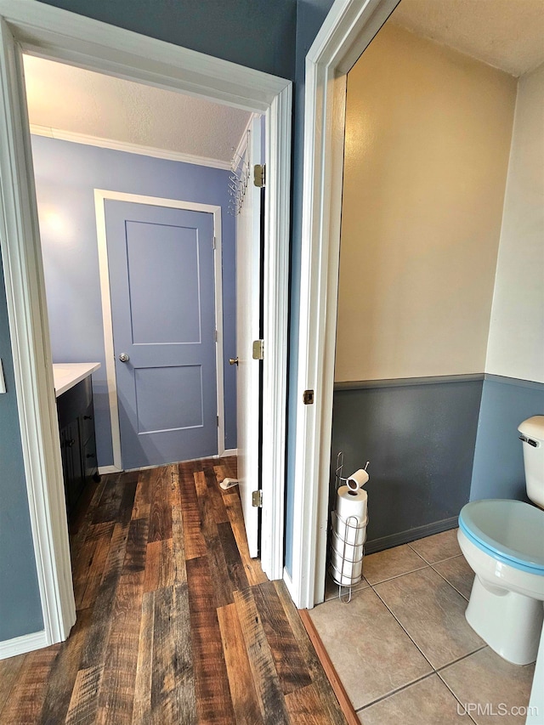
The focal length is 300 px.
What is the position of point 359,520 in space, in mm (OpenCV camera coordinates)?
(371, 666, 1254)

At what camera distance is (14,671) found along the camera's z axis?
103 centimetres

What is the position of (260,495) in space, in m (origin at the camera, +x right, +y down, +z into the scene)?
(-0.06, 0.65, 1.46)

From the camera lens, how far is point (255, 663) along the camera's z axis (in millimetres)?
1059

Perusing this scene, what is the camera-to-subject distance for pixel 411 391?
4.98 ft

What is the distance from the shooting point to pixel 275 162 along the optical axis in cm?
113

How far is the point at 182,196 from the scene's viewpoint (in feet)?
7.52

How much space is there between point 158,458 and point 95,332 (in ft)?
3.65

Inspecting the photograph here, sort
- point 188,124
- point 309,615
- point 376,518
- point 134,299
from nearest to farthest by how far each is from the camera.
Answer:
point 309,615 → point 376,518 → point 188,124 → point 134,299

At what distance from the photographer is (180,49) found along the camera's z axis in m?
0.95

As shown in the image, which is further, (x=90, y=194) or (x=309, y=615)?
(x=90, y=194)

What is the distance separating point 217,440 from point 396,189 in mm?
2223

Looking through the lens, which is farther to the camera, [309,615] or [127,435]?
[127,435]

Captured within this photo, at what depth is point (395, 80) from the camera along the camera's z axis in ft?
4.18

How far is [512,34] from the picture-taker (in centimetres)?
127

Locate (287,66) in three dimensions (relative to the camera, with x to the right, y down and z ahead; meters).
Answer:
(0.06, -1.09, 1.09)

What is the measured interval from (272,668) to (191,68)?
2056mm

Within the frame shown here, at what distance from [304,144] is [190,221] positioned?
1.52 meters

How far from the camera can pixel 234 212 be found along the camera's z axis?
2.24 metres

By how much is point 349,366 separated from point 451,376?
638mm

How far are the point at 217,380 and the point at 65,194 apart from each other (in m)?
1.70

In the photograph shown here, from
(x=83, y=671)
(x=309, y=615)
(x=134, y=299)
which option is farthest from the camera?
(x=134, y=299)

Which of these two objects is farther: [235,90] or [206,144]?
[206,144]
